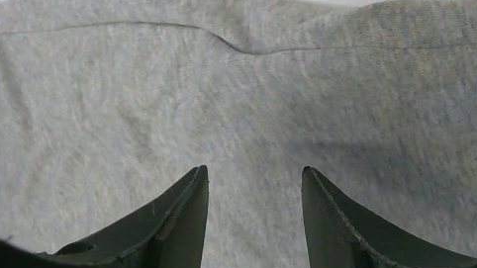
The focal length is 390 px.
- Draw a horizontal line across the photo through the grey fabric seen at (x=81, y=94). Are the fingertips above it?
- no
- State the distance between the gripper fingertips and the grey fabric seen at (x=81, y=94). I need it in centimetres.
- 14.3 cm
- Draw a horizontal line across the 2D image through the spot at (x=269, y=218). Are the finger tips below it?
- no
